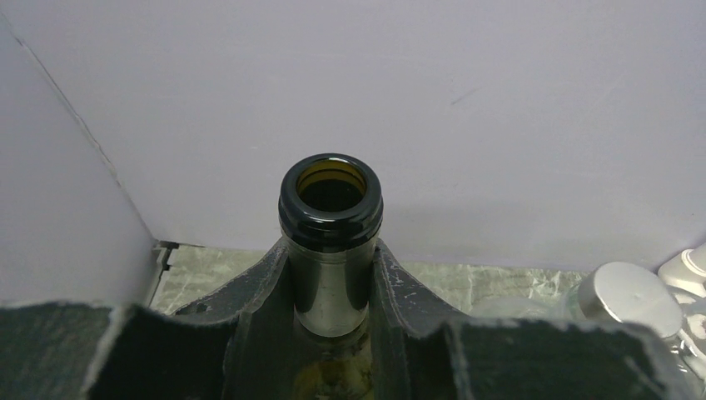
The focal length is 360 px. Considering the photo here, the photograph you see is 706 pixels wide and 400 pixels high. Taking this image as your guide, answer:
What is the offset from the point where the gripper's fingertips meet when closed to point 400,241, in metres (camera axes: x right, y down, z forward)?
(0.060, 0.026, 0.251)

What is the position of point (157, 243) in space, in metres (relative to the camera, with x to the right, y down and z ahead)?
(-0.238, 0.051, 0.437)

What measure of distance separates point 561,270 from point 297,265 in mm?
411

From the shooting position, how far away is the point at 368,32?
23.3cm

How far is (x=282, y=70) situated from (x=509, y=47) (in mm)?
155

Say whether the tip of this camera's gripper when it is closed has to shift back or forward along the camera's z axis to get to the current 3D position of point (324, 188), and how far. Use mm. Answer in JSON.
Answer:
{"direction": "back", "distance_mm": 31}

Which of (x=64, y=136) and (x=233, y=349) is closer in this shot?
(x=233, y=349)

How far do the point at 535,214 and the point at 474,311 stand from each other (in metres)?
0.120

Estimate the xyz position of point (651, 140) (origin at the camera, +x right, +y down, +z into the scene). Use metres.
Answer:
(0.239, -0.049, 0.284)

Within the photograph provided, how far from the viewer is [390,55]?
24.4 centimetres

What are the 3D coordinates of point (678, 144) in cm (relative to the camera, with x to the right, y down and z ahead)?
(26.2, -4.6, 28.5)

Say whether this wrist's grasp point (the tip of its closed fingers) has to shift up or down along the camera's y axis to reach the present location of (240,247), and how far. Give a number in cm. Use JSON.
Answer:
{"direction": "down", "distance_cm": 3.6}

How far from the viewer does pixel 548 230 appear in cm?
37.5

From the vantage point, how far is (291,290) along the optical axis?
0.107m

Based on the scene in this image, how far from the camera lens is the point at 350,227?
97mm

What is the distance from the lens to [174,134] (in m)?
0.310

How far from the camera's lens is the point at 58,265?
291 millimetres

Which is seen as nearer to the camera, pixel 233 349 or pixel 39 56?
pixel 233 349

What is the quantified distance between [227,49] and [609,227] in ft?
1.291

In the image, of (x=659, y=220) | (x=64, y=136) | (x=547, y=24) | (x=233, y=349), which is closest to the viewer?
(x=233, y=349)

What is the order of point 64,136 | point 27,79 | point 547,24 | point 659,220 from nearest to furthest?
point 547,24 < point 27,79 < point 64,136 < point 659,220

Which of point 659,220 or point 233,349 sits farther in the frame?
point 659,220

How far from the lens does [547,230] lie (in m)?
0.375

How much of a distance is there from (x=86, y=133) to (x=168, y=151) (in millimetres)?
70

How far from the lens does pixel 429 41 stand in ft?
0.772

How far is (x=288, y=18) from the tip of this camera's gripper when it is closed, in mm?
161

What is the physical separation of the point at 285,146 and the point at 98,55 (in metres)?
0.148
